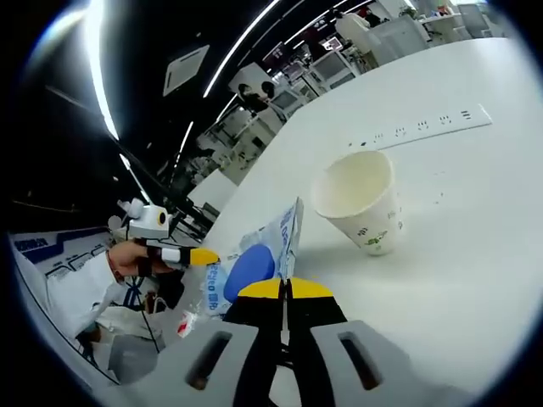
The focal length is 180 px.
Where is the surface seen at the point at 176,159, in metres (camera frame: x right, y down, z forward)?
(-3.035, -1.086, 4.463)

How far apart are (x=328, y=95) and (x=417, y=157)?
2.227 ft

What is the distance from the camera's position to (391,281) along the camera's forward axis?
12.4cm

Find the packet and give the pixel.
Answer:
[271, 245]

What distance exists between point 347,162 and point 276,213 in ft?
0.72

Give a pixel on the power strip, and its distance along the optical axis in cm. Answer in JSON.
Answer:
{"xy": [424, 127], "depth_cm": 19.3}

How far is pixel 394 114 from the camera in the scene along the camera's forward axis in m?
0.27

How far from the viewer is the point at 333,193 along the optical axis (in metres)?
0.15

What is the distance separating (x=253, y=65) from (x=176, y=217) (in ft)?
18.26

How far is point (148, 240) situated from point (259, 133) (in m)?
4.26

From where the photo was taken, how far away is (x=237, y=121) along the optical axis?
15.649 ft

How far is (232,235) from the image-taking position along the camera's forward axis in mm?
431

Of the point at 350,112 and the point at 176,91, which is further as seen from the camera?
the point at 176,91

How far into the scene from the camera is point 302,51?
2512 millimetres

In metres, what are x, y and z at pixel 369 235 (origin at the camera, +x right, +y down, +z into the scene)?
(0.066, 0.028, 0.122)

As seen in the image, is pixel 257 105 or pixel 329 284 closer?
pixel 329 284

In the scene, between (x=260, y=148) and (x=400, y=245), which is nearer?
(x=400, y=245)

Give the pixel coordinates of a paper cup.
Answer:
(361,203)

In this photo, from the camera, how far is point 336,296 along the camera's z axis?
0.504 ft

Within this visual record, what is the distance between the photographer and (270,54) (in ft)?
8.52
